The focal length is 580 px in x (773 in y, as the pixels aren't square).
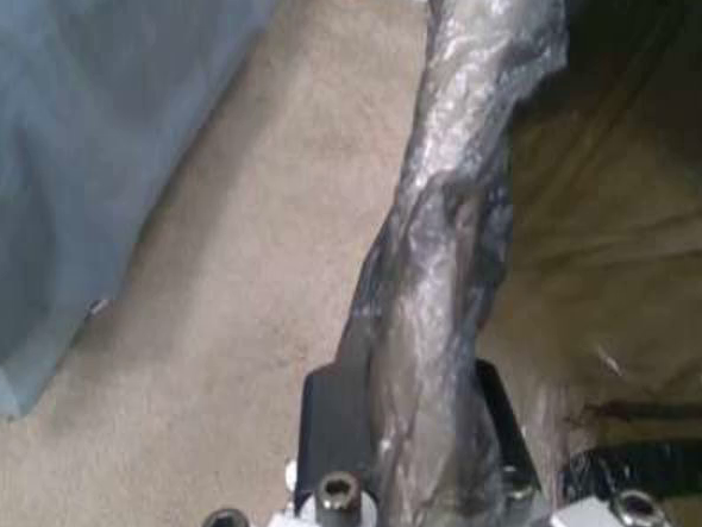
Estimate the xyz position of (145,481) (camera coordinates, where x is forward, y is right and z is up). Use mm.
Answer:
(479, -175, -139)

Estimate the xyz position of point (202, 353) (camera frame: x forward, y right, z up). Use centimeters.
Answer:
(55.8, -14.4, -6.7)

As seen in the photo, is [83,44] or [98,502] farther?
[98,502]

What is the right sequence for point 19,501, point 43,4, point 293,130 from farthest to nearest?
1. point 293,130
2. point 19,501
3. point 43,4

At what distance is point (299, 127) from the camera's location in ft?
2.51

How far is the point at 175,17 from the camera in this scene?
0.48 meters

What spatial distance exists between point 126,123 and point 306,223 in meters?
0.27

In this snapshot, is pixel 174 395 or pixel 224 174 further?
pixel 224 174

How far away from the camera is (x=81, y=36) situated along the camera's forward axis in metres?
0.37

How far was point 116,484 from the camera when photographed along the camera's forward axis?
0.47 metres

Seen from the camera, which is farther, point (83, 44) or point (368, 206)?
point (368, 206)

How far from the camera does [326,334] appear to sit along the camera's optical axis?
58.8 centimetres

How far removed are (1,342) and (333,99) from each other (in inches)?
21.20

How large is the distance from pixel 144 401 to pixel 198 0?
270 millimetres

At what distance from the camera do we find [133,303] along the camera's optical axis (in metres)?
0.58

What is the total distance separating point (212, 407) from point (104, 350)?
11.5cm

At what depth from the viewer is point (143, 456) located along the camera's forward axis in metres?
0.49

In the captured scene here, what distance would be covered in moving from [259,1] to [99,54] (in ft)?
1.00

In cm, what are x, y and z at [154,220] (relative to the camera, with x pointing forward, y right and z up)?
(64.4, -21.9, 3.4)

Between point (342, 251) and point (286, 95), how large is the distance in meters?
0.23

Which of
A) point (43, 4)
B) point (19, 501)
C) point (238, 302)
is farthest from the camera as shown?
point (238, 302)

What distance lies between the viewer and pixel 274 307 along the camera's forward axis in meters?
0.60

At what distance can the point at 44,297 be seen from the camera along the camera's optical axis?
36.6 centimetres
